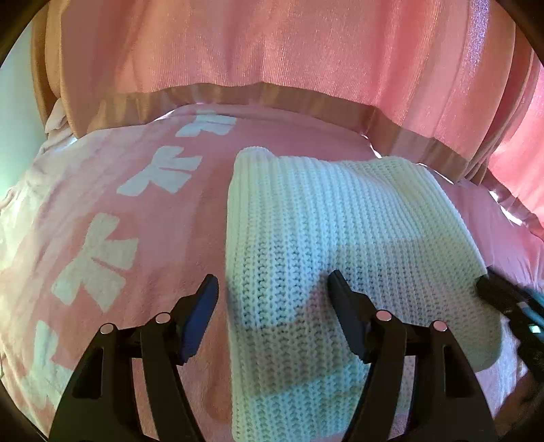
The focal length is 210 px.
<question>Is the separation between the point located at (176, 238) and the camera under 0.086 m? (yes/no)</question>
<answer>no</answer>
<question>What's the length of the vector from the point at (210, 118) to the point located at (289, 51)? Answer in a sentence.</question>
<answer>The point located at (289, 51) lies at a distance from the point at (210, 118) of about 0.190 m.</answer>
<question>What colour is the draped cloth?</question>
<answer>The draped cloth is grey-blue.</answer>
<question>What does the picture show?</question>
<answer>A piece of grey-blue fabric is draped over a padded, pinkish piece of furniture, with part of a gripper at the right edge.</answer>
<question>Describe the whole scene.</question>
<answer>A grey-blue cloth hangs in folds over a pinkish upholstered surface that has a faint pale pattern. Behind it is a raised, padded edge in a browner pink. Part of a blurry, dark metallic gripper reaches in from the right.</answer>
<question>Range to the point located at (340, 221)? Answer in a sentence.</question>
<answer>Looking through the camera, the point located at (340, 221) is about 0.134 m away.</answer>
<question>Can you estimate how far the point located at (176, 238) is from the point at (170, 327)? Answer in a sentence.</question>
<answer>The segment joining the point at (170, 327) and the point located at (176, 238) has a length of 0.130 m.</answer>
